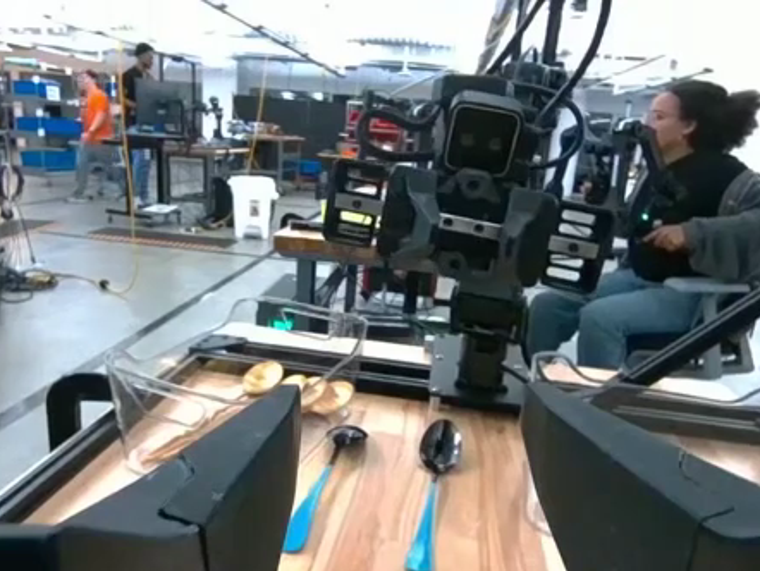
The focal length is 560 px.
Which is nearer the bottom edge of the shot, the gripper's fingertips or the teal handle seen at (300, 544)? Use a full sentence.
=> The teal handle seen at (300, 544) is closer to the bottom edge than the gripper's fingertips.
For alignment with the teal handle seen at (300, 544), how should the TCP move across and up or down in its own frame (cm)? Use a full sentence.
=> The sideways and vertical offset from the gripper's axis to the teal handle seen at (300, 544) is 6.3 centimetres to the left and 26.2 centimetres down.
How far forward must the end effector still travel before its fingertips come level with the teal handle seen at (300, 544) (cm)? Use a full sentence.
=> The gripper's remaining advance to be level with the teal handle seen at (300, 544) is 25.0 centimetres.
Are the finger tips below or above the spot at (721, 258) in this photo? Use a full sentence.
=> The finger tips appear below the spot at (721, 258) in the photo.
